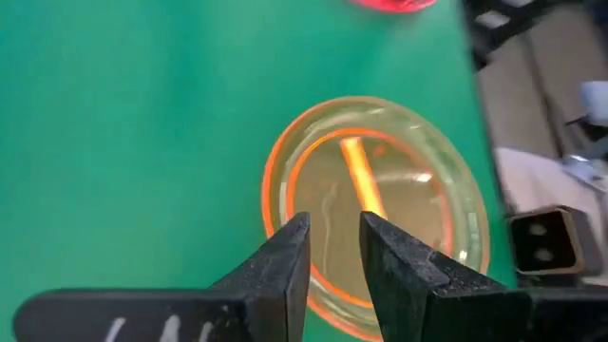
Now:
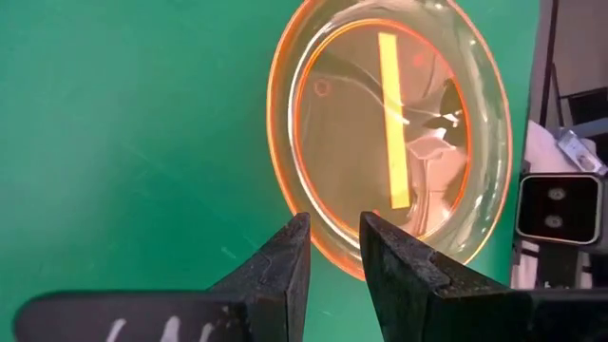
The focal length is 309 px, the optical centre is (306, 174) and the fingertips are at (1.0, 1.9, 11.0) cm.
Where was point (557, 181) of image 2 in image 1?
[535, 219]
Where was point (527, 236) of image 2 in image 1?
[526, 273]
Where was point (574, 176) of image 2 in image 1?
[546, 212]
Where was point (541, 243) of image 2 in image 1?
[540, 278]
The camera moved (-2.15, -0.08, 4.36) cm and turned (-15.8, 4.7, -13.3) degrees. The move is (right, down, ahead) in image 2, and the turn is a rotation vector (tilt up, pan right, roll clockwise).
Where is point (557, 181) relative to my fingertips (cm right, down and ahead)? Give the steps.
Same point in image 1: (535, 219)
Lens distortion: small
With the camera's turn undone = (535, 219) rotated by (15.8, -4.7, 13.3) degrees = (488, 179)
Parallax in x = 488 - 557 = -69 px
Pixels from centre = 488 - 306 = 182 px
Depth = (focal length × move right - pixels from centre × move ahead) / parallax = (309 × (-2.15) - 182 × 4.36) / (-69) = (-664.35 - 793.52) / (-69) = -1457.87 / (-69) = 21.1 cm
Right of the camera ≈ 17.4 cm
Down from the camera ≈ 0.5 cm
From the fingertips = (right, down, depth) - fingertips = (17.4, 0.5, 21.1) - (1.0, 1.9, 11.0) = (16.4, -1.4, 10.1) cm
Would the fingertips close on that exact spot? no
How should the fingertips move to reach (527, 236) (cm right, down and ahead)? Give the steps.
Same point in image 1: (526, 273)
Lens distortion: small
With the camera's turn undone = (526, 273) rotated by (15.8, -4.7, 13.3) degrees = (462, 222)
Parallax in x = 462 - 527 = -65 px
Pixels from centre = 462 - 306 = 156 px
Depth = (focal length × move right - pixels from centre × move ahead) / parallax = (309 × (-2.15) - 156 × 4.36) / (-65) = (-664.35 - 680.16) / (-65) = -1344.51 / (-65) = 20.7 cm
Right of the camera ≈ 15.1 cm
Down from the camera ≈ 4.2 cm
From the fingertips = (right, down, depth) - fingertips = (15.1, 4.2, 20.7) - (1.0, 1.9, 11.0) = (14.1, 2.3, 9.7) cm
Would the fingertips close on that exact spot? no
